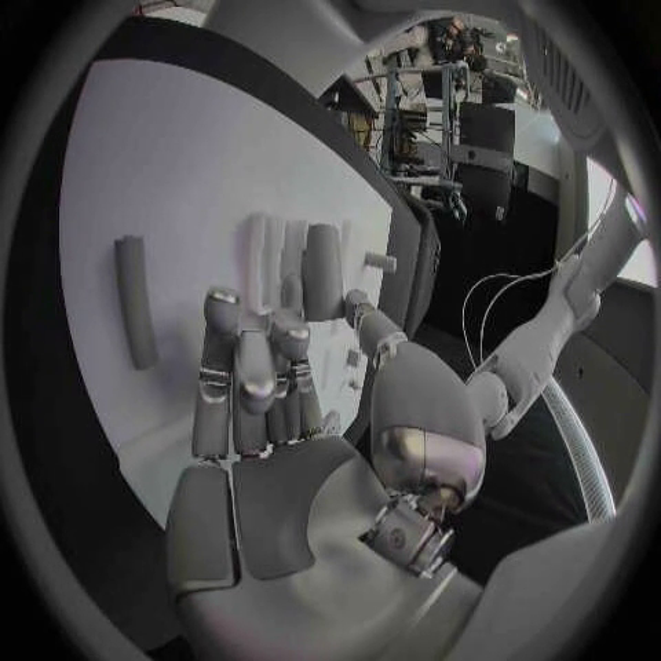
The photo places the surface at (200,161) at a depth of 7.2 cm.
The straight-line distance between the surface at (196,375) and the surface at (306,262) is 10.5 cm.
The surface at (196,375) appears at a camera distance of 10.4 cm.
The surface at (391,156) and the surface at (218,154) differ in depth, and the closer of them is the surface at (218,154).
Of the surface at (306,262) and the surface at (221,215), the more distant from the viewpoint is the surface at (306,262).
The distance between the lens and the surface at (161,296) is 7.7 cm.
